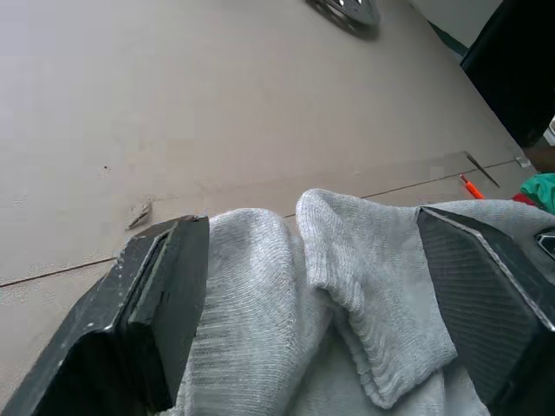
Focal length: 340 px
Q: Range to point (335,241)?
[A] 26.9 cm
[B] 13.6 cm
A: B
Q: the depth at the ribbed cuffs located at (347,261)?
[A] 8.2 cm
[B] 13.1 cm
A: B
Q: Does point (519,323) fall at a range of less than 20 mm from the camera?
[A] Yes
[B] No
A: B
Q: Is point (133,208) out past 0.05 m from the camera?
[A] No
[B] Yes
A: B
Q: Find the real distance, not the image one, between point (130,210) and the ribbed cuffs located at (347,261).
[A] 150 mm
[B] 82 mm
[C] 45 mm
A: B
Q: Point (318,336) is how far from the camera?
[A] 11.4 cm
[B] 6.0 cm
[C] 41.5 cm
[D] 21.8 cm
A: A
